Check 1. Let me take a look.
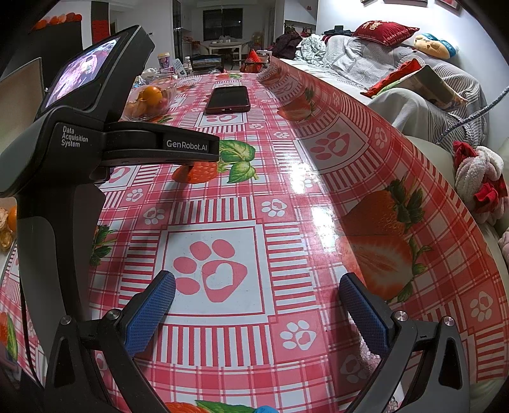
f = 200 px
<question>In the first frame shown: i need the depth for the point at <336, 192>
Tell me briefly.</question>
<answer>The camera is 0.160 m from the point at <336, 192>.</answer>
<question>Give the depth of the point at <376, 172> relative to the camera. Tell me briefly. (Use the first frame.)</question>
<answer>About 0.139 m from the camera.</answer>
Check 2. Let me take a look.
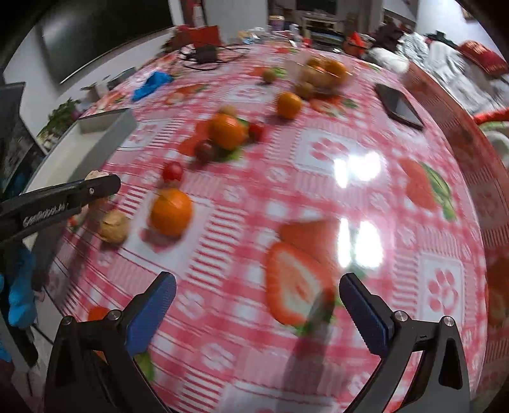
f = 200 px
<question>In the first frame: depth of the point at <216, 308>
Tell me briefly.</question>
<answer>I'd estimate 0.102 m.</answer>
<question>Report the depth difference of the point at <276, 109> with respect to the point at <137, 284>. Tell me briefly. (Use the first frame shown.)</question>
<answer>The point at <276, 109> is farther by 0.184 m.</answer>
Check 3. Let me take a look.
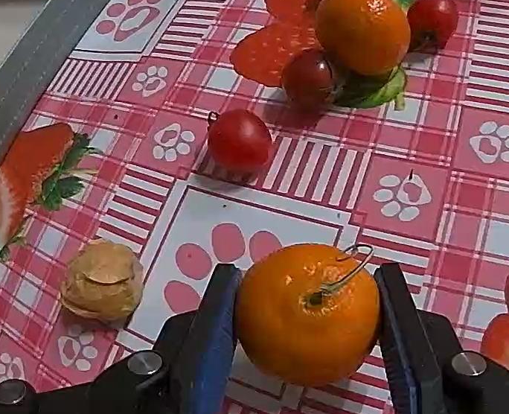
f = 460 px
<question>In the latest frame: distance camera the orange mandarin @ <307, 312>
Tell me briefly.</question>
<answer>0.097 m from the camera.</answer>
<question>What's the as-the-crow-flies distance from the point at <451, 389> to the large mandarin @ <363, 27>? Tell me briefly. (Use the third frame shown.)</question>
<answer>The distance is about 0.125 m.</answer>
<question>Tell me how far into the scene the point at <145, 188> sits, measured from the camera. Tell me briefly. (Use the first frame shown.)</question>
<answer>Roughly 0.166 m from the viewpoint.</answer>
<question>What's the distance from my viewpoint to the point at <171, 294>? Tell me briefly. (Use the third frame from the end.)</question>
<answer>0.101 m, roughly.</answer>
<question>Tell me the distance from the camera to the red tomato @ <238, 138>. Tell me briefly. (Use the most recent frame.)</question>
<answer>Roughly 0.162 m.</answer>
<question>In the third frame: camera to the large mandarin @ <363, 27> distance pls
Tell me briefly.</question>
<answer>It's 0.151 m away.</answer>
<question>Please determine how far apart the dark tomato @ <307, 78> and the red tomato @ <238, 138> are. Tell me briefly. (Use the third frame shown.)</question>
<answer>approx 0.034 m</answer>
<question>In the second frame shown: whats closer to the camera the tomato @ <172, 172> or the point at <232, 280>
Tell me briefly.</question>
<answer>The point at <232, 280> is in front.</answer>
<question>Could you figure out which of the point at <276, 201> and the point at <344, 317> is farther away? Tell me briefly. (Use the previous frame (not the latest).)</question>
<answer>The point at <276, 201>, I'd say.</answer>
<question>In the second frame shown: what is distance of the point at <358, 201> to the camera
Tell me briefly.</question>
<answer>About 0.153 m from the camera.</answer>
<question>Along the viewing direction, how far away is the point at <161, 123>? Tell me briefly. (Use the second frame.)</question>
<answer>0.236 m.</answer>
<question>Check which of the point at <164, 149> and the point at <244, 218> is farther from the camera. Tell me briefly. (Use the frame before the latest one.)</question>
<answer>Probably the point at <164, 149>.</answer>
